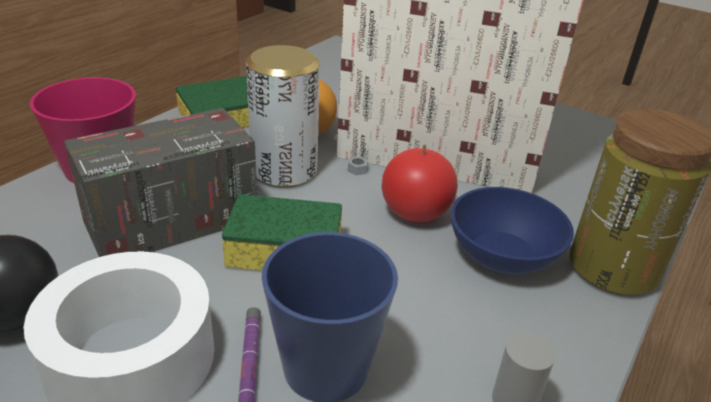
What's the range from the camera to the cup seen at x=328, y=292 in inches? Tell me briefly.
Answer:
Close to 17.0 inches.
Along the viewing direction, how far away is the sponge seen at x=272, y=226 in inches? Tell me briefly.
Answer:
The camera is 19.6 inches from the sponge seen at x=272, y=226.
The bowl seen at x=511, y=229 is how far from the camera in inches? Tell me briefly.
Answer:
Roughly 22.1 inches.
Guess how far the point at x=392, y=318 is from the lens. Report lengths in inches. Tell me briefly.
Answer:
Maybe 18.5 inches.
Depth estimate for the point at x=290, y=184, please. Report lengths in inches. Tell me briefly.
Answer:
Roughly 23.7 inches from the viewpoint.
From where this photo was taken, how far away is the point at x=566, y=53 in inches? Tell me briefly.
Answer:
It's 21.1 inches away.
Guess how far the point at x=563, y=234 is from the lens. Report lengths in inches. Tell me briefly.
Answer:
It's about 20.7 inches away.
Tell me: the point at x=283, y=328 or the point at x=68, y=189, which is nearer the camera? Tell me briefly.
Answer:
The point at x=283, y=328.
